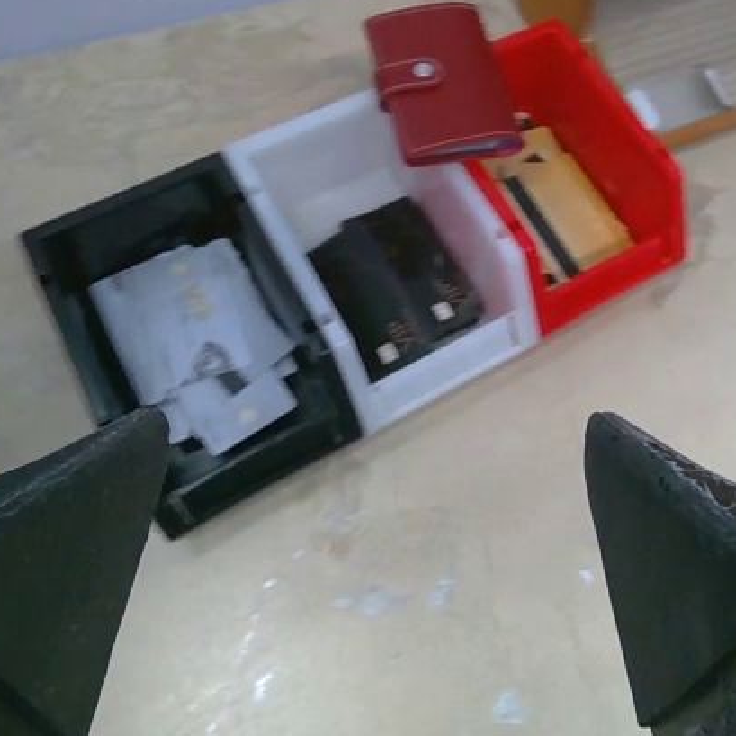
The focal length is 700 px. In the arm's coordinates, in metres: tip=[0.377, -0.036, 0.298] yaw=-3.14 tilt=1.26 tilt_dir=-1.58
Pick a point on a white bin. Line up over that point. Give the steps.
White bin: at (324, 168)
Spot straight below the gripper: (365, 556)
Offset right in the image ≈ -0.035 m
Offset up in the image ≈ 0.239 m
Image right, in the arm's axes = (cos(yaw), sin(yaw)) = (cos(-3.14), sin(-3.14)) = (-1.000, -0.002)
Image up, in the arm's axes = (-sin(yaw), cos(yaw)) = (0.002, -1.000)
Move = offset right · image right + offset up · image up = -0.035 · (-1.000, -0.002) + 0.239 · (0.002, -1.000) = (0.035, -0.239) m
Goal = tip + move = (0.377, -0.036) + (0.035, -0.239) = (0.412, -0.275) m
Distance to move = √(0.035² + (-0.239)²) = 0.242 m
Lined up already (within 0.02 m)? 0.242 ≥ 0.02, so no
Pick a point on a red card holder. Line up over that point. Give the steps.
Red card holder: at (439, 87)
Spot straight below the gripper: (365, 556)
Offset right in the image ≈ 0.034 m
Offset up in the image ≈ 0.249 m
Image right, in the arm's axes = (cos(yaw), sin(yaw)) = (cos(-3.14), sin(-3.14)) = (-1.000, -0.002)
Image up, in the arm's axes = (-sin(yaw), cos(yaw)) = (0.002, -1.000)
Move = offset right · image right + offset up · image up = 0.034 · (-1.000, -0.002) + 0.249 · (0.002, -1.000) = (-0.034, -0.249) m
Goal = tip + move = (0.377, -0.036) + (-0.034, -0.249) = (0.343, -0.285) m
Distance to move = √((-0.034)² + (-0.249)²) = 0.251 m
Lined up already (within 0.02 m)? 0.251 ≥ 0.02, so no
